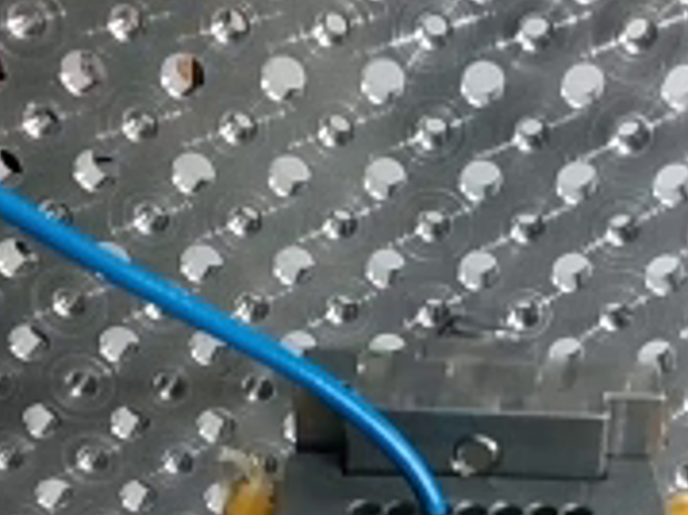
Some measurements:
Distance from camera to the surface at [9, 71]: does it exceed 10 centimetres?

Yes

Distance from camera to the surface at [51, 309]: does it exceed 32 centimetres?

No

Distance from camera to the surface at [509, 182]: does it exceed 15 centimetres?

Yes

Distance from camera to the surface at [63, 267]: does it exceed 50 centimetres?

No

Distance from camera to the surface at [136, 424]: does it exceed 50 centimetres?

No

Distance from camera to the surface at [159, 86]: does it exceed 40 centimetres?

No

